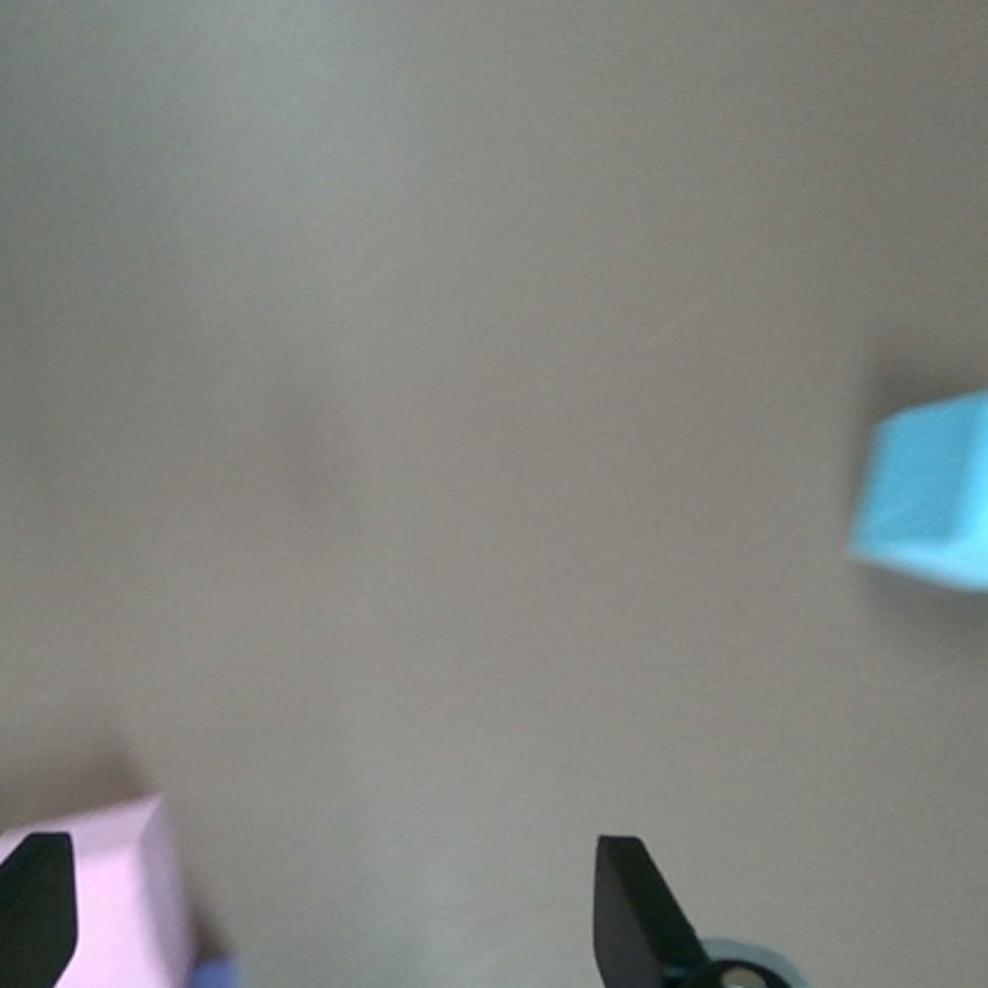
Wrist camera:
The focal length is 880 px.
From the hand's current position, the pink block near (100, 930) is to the left.
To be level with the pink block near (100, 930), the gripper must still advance 0.097 m.
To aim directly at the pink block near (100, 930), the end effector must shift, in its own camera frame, down.
